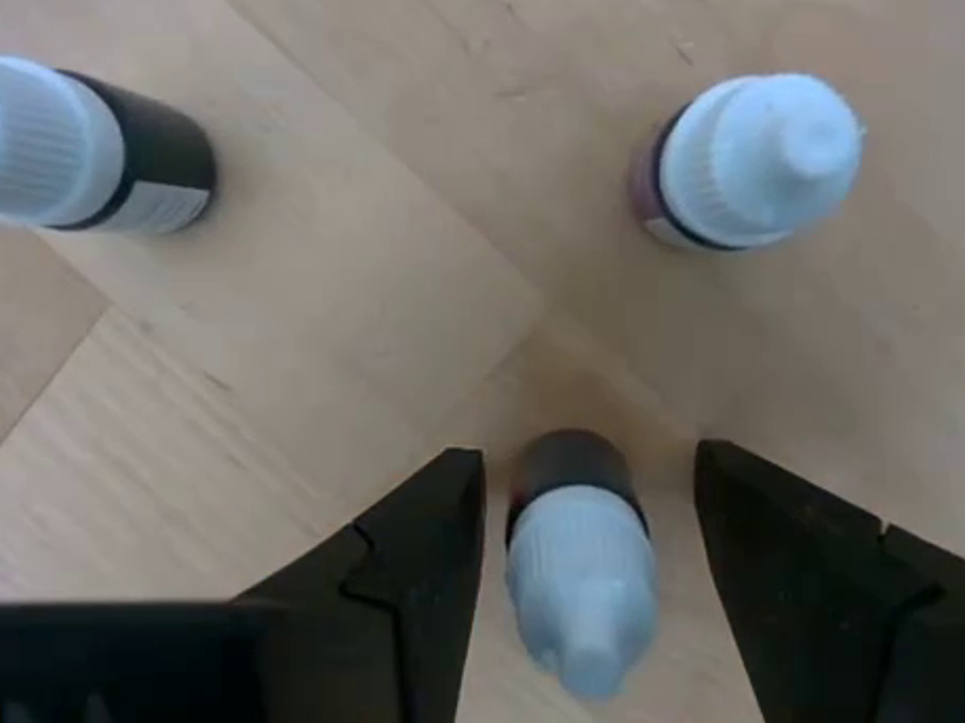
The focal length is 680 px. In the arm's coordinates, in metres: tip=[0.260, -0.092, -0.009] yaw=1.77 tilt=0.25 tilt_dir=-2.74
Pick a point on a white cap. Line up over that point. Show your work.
White cap: at (582, 561)
Going straight down, the gripper lands at: (592, 462)
Error right in the picture ≈ -0.002 m
Error up in the picture ≈ 0.001 m
Picture right, in the arm's axes = (cos(yaw), sin(yaw)) = (cos(1.77), sin(1.77)) = (-0.198, 0.980)
Picture up, in the arm's axes = (-sin(yaw), cos(yaw)) = (-0.980, -0.198)
Move = error right · picture right + error up · picture up = -0.002 · (-0.198, 0.980) + 0.001 · (-0.980, -0.198) = (-0.001, -0.002) m
Goal = tip + move = (0.260, -0.092) + (-0.001, -0.002) = (0.259, -0.094) m
Distance to move = √((-0.001)² + (-0.002)²) = 0.002 m
Lined up to begin with (within 0.02 m)? 0.002 < 0.02, so yes
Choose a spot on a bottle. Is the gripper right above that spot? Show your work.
Bottle: at (3, 135)
Going straight down, the gripper lands at: (592, 462)
Error right in the picture ≈ -0.058 m
Error up in the picture ≈ 0.043 m
Picture right, in the arm's axes = (cos(yaw), sin(yaw)) = (cos(1.77), sin(1.77)) = (-0.198, 0.980)
Picture up, in the arm's axes = (-sin(yaw), cos(yaw)) = (-0.980, -0.198)
Move = error right · picture right + error up · picture up = -0.058 · (-0.198, 0.980) + 0.043 · (-0.980, -0.198) = (-0.031, -0.065) m
Goal = tip + move = (0.260, -0.092) + (-0.031, -0.065) = (0.229, -0.157) m
Distance to move = √((-0.031)² + (-0.065)²) = 0.072 m
Lined up (within 0.02 m)? 0.072 ≥ 0.02, so no
